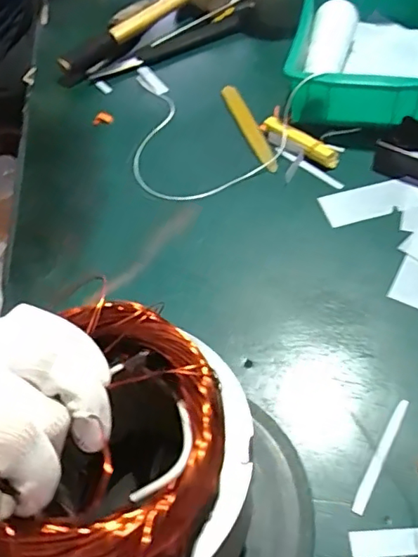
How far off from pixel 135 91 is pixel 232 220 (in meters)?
0.259

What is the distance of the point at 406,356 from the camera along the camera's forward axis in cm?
44.4

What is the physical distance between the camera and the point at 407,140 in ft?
1.859

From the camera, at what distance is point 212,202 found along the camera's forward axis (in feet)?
1.891

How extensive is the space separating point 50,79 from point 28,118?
0.220 feet

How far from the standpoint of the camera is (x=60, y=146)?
26.33 inches

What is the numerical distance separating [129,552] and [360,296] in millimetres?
331

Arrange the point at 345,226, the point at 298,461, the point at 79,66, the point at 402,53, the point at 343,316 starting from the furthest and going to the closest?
the point at 79,66
the point at 402,53
the point at 345,226
the point at 343,316
the point at 298,461

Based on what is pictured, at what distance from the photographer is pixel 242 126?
635mm

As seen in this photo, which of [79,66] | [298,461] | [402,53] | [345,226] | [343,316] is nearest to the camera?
[298,461]

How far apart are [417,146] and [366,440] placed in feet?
1.072

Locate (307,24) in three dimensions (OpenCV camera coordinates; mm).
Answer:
(118, -305, 618)

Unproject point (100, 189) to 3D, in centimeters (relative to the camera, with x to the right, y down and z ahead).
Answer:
(-12.4, -10.2, 60.5)

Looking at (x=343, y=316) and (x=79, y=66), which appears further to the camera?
(x=79, y=66)

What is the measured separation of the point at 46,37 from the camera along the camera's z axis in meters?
0.762

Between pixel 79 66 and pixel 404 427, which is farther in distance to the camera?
pixel 79 66

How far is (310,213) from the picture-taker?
0.557 meters

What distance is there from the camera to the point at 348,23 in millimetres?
643

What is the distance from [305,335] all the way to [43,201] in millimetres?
339

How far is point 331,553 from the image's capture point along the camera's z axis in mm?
366

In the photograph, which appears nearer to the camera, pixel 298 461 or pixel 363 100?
pixel 298 461

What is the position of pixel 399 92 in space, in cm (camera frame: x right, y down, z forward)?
(20.1, -19.7, 54.3)

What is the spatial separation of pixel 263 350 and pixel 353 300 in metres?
0.100
